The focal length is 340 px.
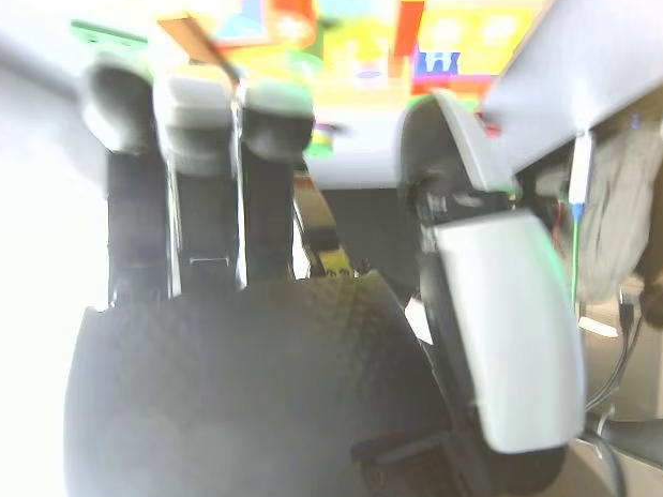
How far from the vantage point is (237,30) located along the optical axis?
0.870ft

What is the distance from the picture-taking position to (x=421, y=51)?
239 millimetres

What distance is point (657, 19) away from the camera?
0.246 m

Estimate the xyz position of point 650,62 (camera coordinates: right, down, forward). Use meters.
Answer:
(0.301, -0.176, 0.303)

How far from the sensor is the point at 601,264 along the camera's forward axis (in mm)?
1390

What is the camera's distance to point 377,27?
9.60 inches

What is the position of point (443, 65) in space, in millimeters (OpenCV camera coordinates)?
(84, -136, 256)

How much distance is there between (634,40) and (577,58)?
1.72 inches

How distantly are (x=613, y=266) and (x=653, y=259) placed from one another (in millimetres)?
224

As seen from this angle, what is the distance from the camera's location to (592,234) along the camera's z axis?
4.637 feet

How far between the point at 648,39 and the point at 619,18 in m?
0.050

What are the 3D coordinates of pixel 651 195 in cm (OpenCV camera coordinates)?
(131.7, -22.3, 132.2)

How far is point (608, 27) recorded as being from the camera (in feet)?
0.851

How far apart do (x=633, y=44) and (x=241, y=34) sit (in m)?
0.330

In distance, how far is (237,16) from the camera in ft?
0.823

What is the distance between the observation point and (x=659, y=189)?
1.320 metres

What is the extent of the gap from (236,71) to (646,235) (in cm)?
172.9
